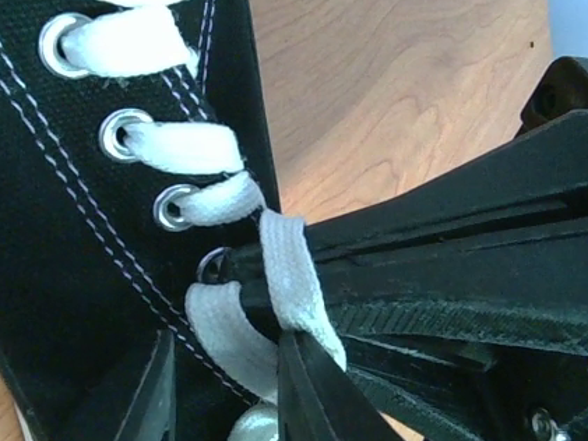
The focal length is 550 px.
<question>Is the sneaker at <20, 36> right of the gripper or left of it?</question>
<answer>Left, no doubt.</answer>
